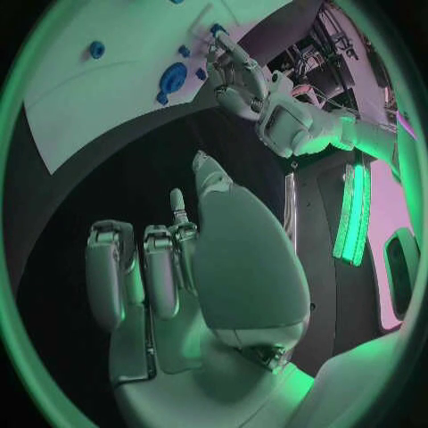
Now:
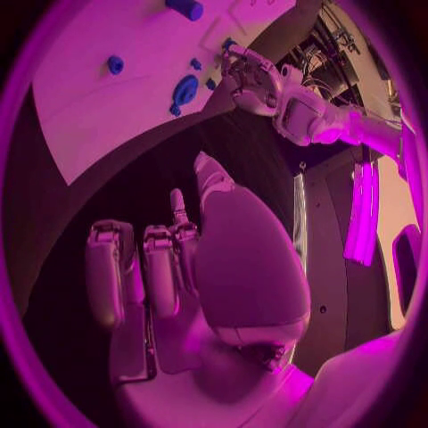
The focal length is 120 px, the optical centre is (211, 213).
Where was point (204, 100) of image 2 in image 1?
[194, 90]
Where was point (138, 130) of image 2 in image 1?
[123, 118]
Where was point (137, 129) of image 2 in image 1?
[122, 117]
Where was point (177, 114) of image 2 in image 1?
[165, 103]
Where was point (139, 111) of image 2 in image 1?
[124, 97]
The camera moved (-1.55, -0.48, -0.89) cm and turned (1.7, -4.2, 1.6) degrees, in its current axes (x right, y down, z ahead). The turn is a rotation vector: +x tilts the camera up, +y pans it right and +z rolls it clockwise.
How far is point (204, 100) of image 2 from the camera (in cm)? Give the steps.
Match in image 1: (194, 90)
Lens distortion: small
With the camera's turn undone = (194, 90) rotated by (-1.7, 4.2, -1.6) degrees = (200, 98)
Shift in x = 200 - 204 = -4 px, too small to triangulate
Depth: about 31.0 cm
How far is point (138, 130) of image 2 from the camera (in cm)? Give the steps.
Match in image 1: (123, 118)
Lens distortion: too large to triangulate
Depth: about 19.4 cm
